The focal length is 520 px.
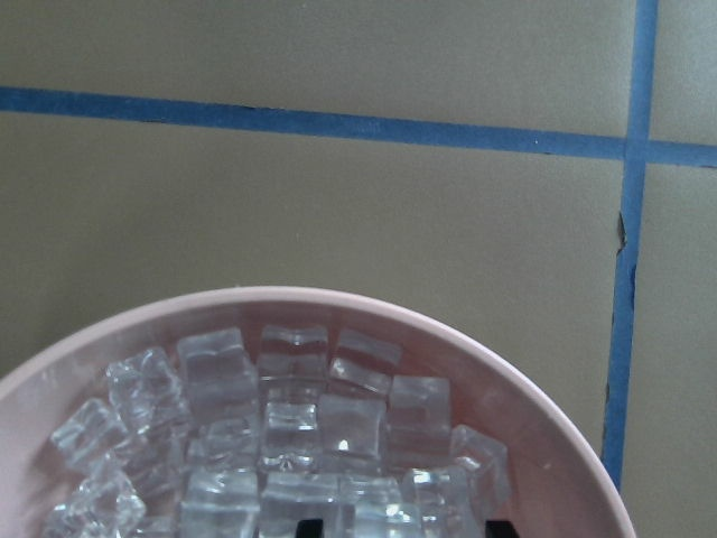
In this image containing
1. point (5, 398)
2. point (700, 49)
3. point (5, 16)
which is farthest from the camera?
point (700, 49)

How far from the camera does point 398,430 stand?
0.176 m

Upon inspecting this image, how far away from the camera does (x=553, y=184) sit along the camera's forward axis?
0.231 meters

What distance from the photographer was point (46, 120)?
0.214 m

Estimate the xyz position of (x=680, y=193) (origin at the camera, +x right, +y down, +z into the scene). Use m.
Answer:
(0.146, -0.034, 0.236)

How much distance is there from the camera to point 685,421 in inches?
9.43

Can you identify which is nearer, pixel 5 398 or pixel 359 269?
pixel 5 398

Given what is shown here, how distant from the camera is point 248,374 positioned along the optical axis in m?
0.175

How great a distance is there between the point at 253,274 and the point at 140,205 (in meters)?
0.055

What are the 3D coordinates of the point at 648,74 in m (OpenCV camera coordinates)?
(0.130, -0.087, 0.233)

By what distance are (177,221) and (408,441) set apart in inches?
5.10

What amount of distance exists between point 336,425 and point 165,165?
5.08 inches

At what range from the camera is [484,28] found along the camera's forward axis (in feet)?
0.744

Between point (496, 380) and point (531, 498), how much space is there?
6.5 cm

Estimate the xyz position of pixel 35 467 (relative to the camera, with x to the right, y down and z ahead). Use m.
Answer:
(-0.104, 0.065, 0.166)

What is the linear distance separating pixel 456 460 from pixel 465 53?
0.549ft

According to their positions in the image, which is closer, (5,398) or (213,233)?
(5,398)

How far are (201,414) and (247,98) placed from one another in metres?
0.130

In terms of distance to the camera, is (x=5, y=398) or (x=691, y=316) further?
(x=691, y=316)

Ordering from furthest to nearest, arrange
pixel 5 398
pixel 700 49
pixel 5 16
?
pixel 700 49 → pixel 5 16 → pixel 5 398

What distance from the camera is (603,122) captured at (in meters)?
0.232

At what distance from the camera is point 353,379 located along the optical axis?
0.178 m

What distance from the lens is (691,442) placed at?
240mm
